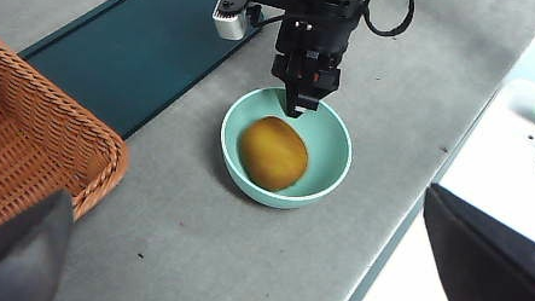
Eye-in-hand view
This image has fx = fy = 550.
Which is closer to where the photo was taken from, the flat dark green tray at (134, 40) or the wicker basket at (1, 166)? The wicker basket
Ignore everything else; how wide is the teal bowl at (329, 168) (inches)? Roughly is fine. 5 inches
